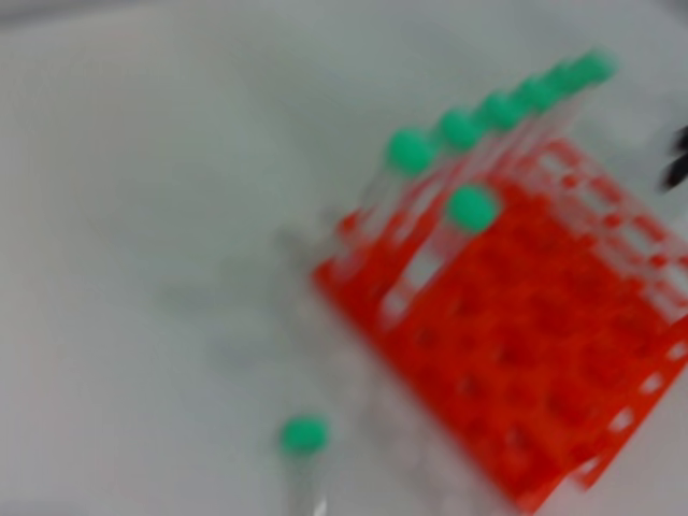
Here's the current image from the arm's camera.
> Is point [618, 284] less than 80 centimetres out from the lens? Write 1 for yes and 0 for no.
1
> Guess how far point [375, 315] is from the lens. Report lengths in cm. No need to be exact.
I'd estimate 36 centimetres.
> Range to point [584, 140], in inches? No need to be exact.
Close to 22 inches.
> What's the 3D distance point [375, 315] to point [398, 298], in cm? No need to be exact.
My estimate is 3 centimetres.
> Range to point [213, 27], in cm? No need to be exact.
Close to 49 centimetres.
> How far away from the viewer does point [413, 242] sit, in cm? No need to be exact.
I'd say 35 centimetres.
